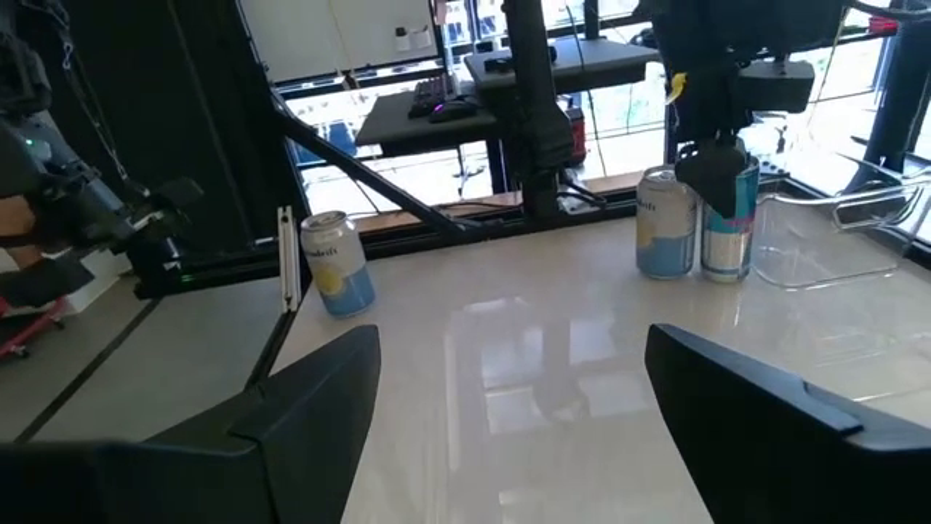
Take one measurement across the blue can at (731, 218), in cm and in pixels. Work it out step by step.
Actual size ≈ 5.3 cm
Endpoints: (703, 216), (754, 221)
Size in pixels = sqrt((754 - 703)^2 + (221 - 216)^2) = 51 px
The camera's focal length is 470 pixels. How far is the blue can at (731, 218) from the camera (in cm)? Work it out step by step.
Depth = focal length * actual size / size in pixels = 470 * 5.3 / 51 = 48.8 cm
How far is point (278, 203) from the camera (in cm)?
68.7
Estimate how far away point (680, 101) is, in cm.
43.3
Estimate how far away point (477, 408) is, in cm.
43.2
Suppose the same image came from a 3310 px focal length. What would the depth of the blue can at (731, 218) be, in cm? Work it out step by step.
Depth = focal length * actual size / size in pixels = 3310 * 5.3 / 51 = 344.0 cm
